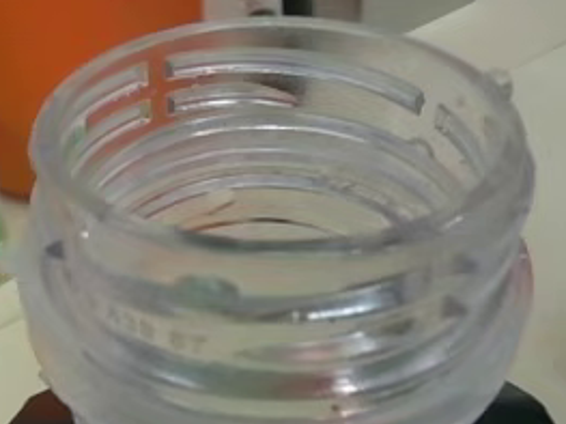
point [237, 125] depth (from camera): 8 cm
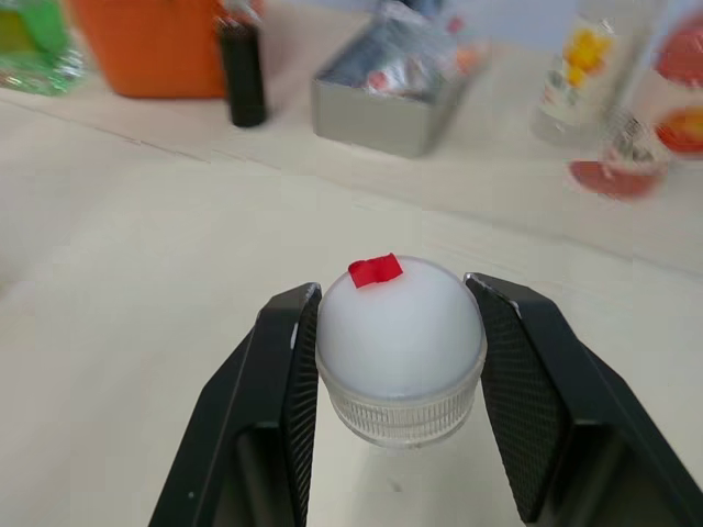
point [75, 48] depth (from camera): 48 cm
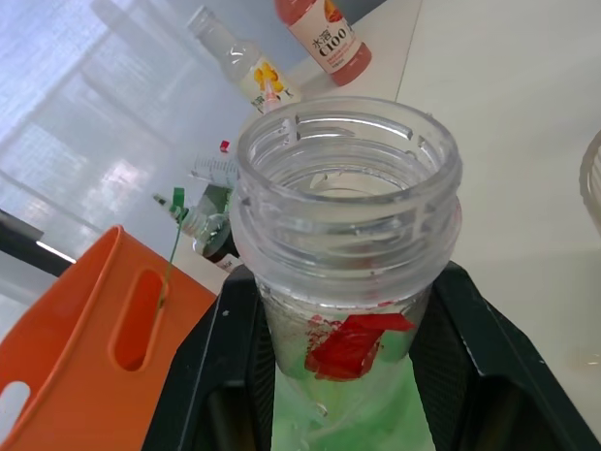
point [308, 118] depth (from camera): 7 cm
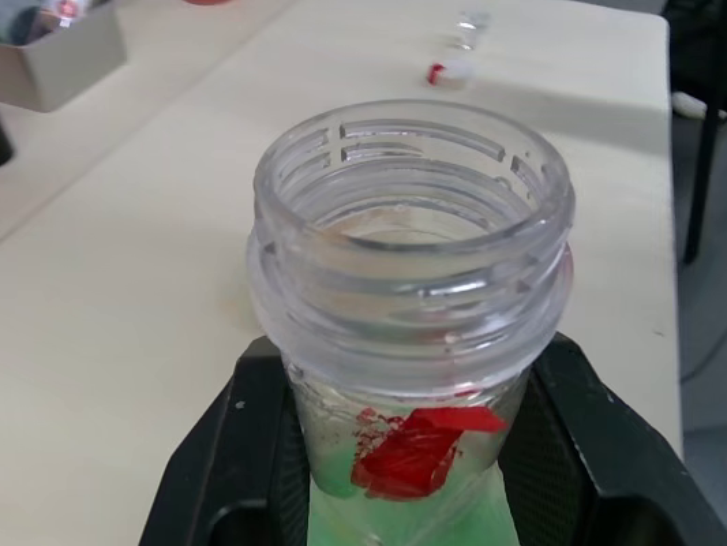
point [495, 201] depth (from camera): 8 cm
